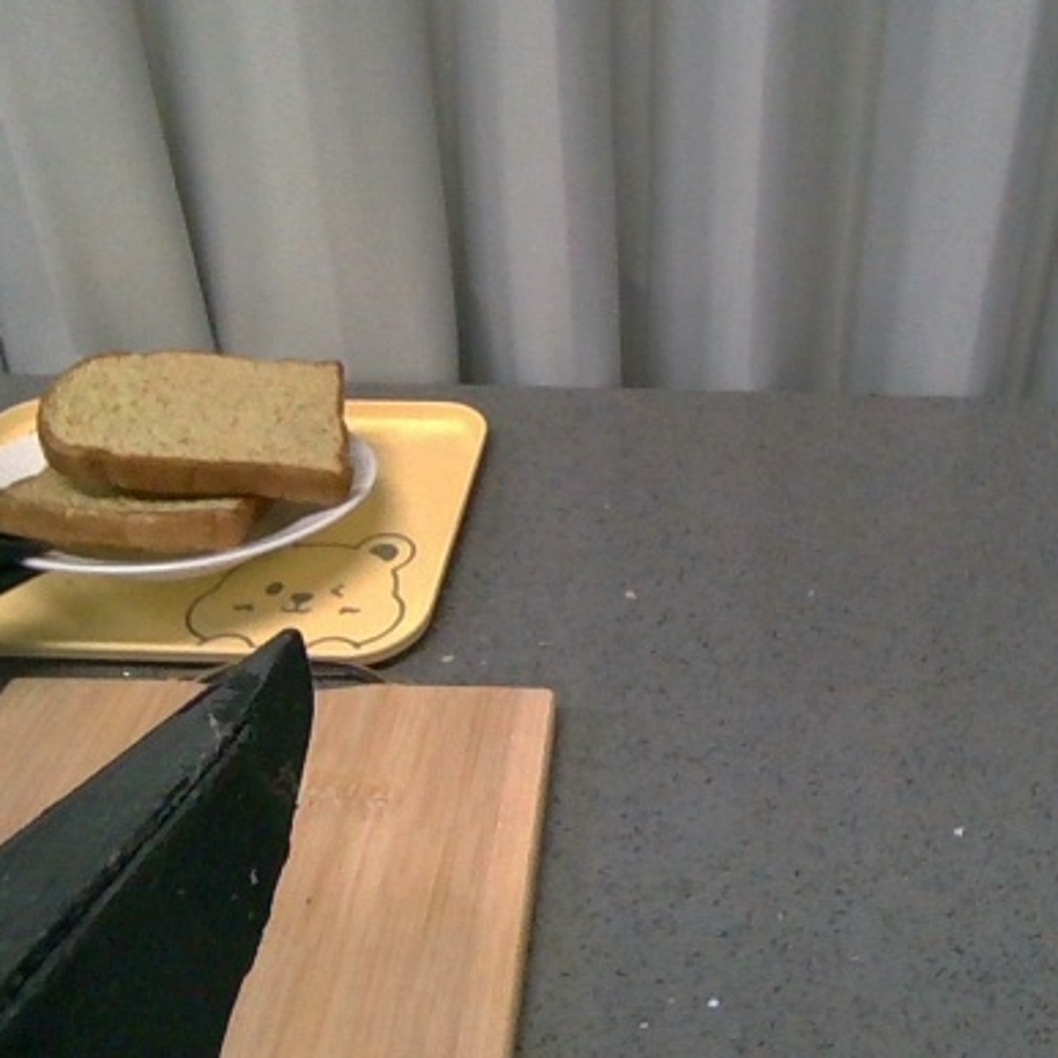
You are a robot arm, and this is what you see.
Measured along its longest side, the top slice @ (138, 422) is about 14.5 cm.
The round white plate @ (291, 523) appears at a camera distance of 53.8 cm.
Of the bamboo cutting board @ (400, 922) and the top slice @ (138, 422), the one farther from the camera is the top slice.
